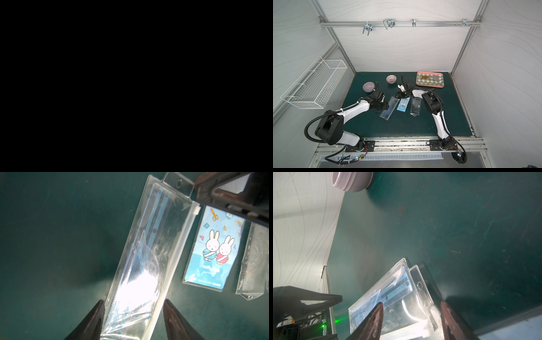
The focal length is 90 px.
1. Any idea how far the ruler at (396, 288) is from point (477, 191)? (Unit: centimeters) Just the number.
14.9
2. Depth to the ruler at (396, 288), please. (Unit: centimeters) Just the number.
14.8
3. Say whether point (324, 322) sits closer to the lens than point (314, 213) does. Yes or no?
Yes.
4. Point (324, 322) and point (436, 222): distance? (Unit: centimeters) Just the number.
49.7
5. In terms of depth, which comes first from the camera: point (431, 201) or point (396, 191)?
point (431, 201)
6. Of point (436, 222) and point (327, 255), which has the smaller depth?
point (436, 222)
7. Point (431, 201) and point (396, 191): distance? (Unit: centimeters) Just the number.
8.6
